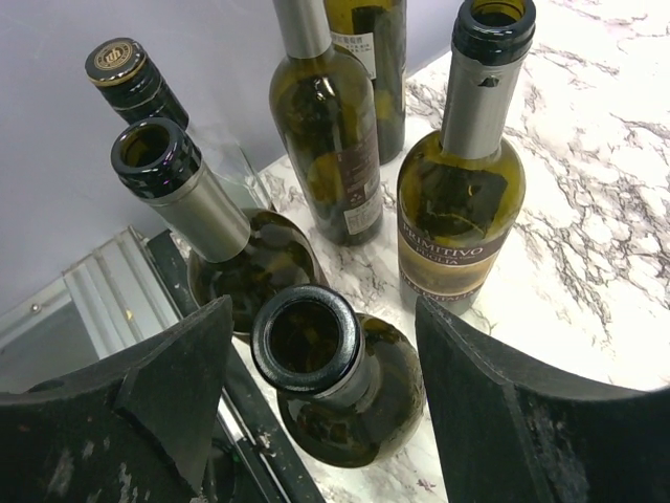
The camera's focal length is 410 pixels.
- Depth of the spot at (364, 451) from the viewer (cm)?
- The camera is 18.9 cm from the spot at (364, 451).
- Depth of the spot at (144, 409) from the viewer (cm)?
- The camera is 8.0 cm from the spot at (144, 409).
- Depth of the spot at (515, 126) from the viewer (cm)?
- The camera is 47.1 cm from the spot at (515, 126).
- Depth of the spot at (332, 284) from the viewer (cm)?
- The camera is 42.3 cm from the spot at (332, 284).
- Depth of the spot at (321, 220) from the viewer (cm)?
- The camera is 40.0 cm from the spot at (321, 220).
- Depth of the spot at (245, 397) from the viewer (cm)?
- The camera is 39.4 cm from the spot at (245, 397).
